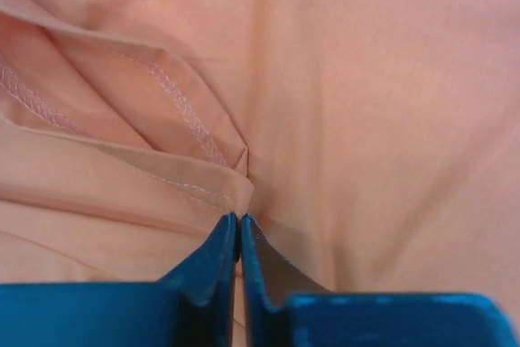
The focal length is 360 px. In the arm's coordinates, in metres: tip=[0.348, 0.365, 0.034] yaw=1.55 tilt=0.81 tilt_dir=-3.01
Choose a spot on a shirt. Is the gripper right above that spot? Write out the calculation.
Shirt: pixel (379, 96)
Going straight down, the gripper lands at: (238, 225)
Error right in the image ≈ 0.058 m
Error up in the image ≈ 0.055 m
Image right, in the arm's axes = (cos(yaw), sin(yaw)) = (cos(1.55), sin(1.55)) = (0.021, 1.000)
Image up, in the arm's axes = (-sin(yaw), cos(yaw)) = (-1.000, 0.021)
Move = error right × image right + error up × image up = 0.058 × (0.021, 1.000) + 0.055 × (-1.000, 0.021) = (-0.054, 0.059) m
Goal = tip + move = (0.348, 0.365) + (-0.054, 0.059) = (0.294, 0.424) m
Length of the move = √((-0.054)² + 0.059²) = 0.080 m
Lined up (within 0.02 m)? 0.080 ≥ 0.02, so no
